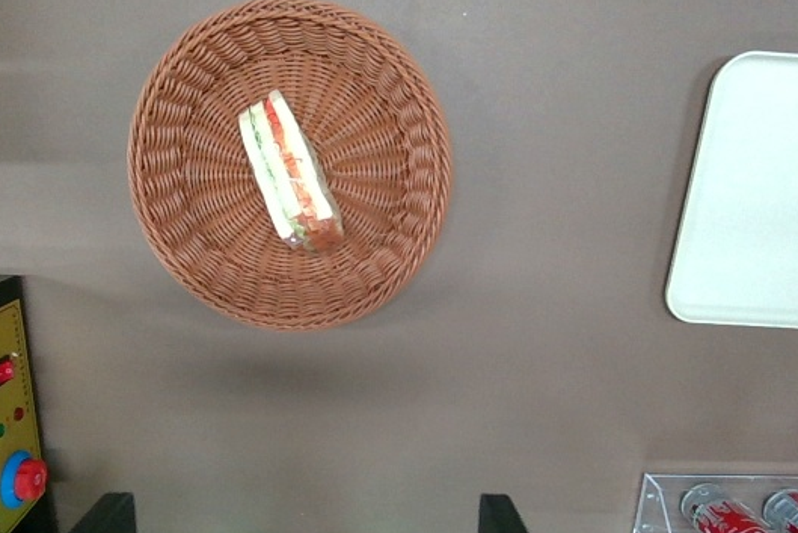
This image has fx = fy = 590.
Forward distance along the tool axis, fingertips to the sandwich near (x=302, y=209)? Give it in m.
0.323 metres forward.
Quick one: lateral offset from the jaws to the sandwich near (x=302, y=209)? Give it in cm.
Around 2.8 centimetres to the left.
